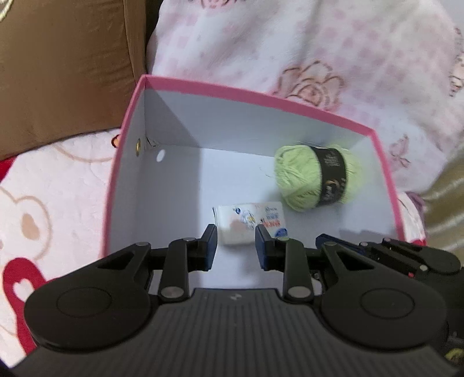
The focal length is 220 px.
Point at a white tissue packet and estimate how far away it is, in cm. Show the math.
Position in the image: (237, 221)
Opposite edges: (248, 203), (252, 242)
Size in the image = sqrt((252 - 248)^2 + (242 - 203)^2) = 39 px
Physical size ≈ 4.2 cm
Distance = focal length * physical size / size in the image = 220 * 4.2 / 39 = 23.7 cm
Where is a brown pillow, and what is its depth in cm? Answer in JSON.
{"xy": [73, 58], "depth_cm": 14.3}
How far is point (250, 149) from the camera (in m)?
0.28
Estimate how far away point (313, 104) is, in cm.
24.3
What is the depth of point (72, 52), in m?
0.14
